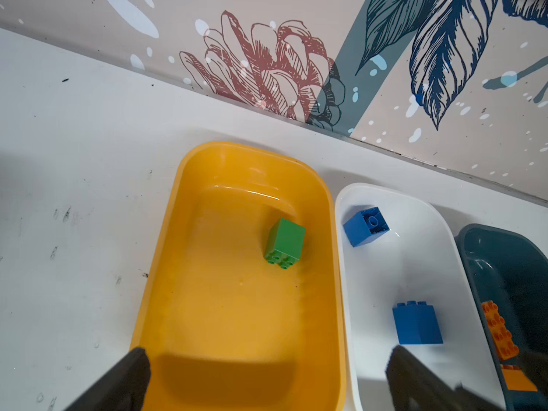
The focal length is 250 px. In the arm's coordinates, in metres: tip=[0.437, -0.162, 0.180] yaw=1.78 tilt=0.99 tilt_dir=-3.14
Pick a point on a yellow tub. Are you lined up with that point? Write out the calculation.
Yellow tub: at (239, 326)
Where the gripper would land if it went straight down: (211, 360)
Gap right in the image ≈ 0.024 m
Gap up in the image ≈ 0.029 m
Image right, in the arm's axes = (cos(yaw), sin(yaw)) = (cos(1.78), sin(1.78)) = (-0.208, 0.978)
Image up, in the arm's axes = (-sin(yaw), cos(yaw)) = (-0.978, -0.208)
Move = gap right · image right + gap up · image up = 0.024 · (-0.208, 0.978) + 0.029 · (-0.978, -0.208) = (-0.033, 0.017) m
New position = tip + move = (0.437, -0.162) + (-0.033, 0.017) = (0.404, -0.145) m
Length of the move = √((-0.033)² + 0.017²) = 0.037 m
Lined up (within 0.02 m)? 0.037 ≥ 0.02, so no
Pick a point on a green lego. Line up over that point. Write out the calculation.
Green lego: at (286, 236)
Where the gripper would land if it went straight down: (211, 360)
Gap right in the image ≈ 0.065 m
Gap up in the image ≈ 0.110 m
Image right, in the arm's axes = (cos(yaw), sin(yaw)) = (cos(1.78), sin(1.78)) = (-0.208, 0.978)
Image up, in the arm's axes = (-sin(yaw), cos(yaw)) = (-0.978, -0.208)
Move = gap right · image right + gap up · image up = 0.065 · (-0.208, 0.978) + 0.110 · (-0.978, -0.208) = (-0.121, 0.041) m
New position = tip + move = (0.437, -0.162) + (-0.121, 0.041) = (0.316, -0.121) m
Length of the move = √((-0.121)² + 0.041²) = 0.128 m
Lined up before the move (within 0.02 m)? 0.128 ≥ 0.02, so no
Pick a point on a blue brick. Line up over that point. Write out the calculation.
Blue brick: at (416, 321)
Where the gripper would land if it went straight down: (211, 360)
Gap right in the image ≈ 0.218 m
Gap up in the image ≈ 0.034 m
Image right, in the arm's axes = (cos(yaw), sin(yaw)) = (cos(1.78), sin(1.78)) = (-0.208, 0.978)
Image up, in the arm's axes = (-sin(yaw), cos(yaw)) = (-0.978, -0.208)
Move = gap right · image right + gap up · image up = 0.218 · (-0.208, 0.978) + 0.034 · (-0.978, -0.208) = (-0.079, 0.206) m
New position = tip + move = (0.437, -0.162) + (-0.079, 0.206) = (0.358, 0.044) m
Length of the move = √((-0.079)² + 0.206²) = 0.221 m
Lined up before the move (within 0.02 m)? 0.221 ≥ 0.02, so no
